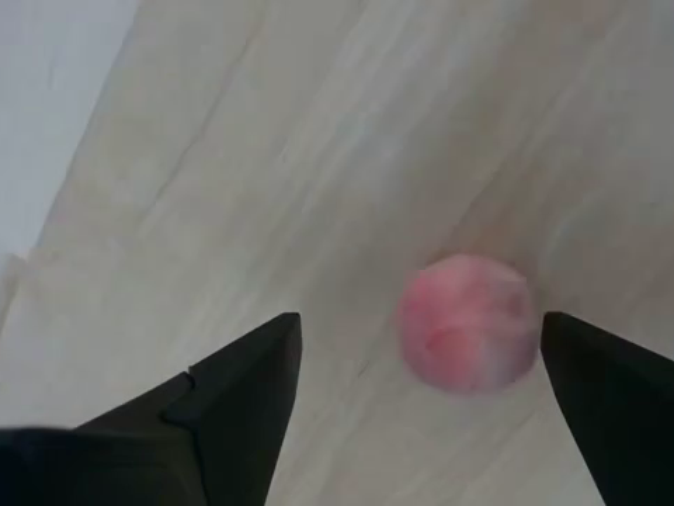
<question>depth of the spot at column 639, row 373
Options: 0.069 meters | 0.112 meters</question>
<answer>0.069 meters</answer>
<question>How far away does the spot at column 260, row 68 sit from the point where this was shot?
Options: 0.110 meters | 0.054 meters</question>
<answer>0.110 meters</answer>
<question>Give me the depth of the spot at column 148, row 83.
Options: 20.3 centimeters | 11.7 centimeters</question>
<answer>11.7 centimeters</answer>
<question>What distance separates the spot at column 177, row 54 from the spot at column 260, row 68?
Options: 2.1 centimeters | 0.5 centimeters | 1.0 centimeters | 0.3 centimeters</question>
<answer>2.1 centimeters</answer>
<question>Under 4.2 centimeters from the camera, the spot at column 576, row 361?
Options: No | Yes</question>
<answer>No</answer>
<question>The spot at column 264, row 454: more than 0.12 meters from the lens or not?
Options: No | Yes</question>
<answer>No</answer>
